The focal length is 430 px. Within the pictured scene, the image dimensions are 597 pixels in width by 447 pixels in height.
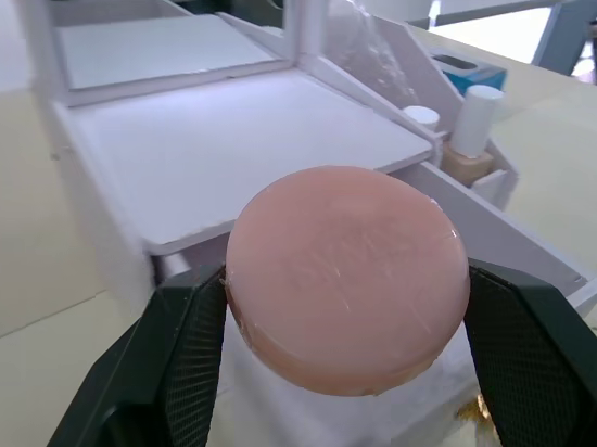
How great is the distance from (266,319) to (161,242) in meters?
0.084

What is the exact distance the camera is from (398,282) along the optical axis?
9.0 cm

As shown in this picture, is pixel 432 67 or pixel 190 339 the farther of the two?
pixel 432 67

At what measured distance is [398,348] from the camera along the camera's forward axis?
83mm

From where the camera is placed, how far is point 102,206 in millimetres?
172

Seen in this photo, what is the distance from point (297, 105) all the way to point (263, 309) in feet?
0.617

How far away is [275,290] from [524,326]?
0.048 metres

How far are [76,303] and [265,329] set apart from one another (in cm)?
24.1

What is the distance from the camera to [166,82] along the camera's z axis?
0.811 ft

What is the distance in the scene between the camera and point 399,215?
0.101 meters

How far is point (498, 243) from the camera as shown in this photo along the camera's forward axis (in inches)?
7.53

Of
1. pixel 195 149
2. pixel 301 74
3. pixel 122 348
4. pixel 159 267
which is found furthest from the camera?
pixel 301 74

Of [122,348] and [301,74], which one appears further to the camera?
[301,74]

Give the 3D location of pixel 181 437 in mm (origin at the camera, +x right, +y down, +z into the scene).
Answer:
(-18, 33, 65)

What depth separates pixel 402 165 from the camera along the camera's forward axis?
215 millimetres

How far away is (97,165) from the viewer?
0.189 metres

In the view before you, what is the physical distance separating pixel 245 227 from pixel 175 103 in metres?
0.174

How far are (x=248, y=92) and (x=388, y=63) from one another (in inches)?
5.26

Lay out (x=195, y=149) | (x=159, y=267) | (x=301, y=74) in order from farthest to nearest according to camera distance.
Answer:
1. (x=301, y=74)
2. (x=195, y=149)
3. (x=159, y=267)

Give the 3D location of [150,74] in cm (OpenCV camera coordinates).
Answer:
(-8.6, -8.7, 24.7)

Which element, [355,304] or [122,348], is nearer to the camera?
[122,348]

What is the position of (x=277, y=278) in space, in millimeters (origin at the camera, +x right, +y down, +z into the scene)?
(-5, 12, 92)

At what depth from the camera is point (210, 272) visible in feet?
0.313
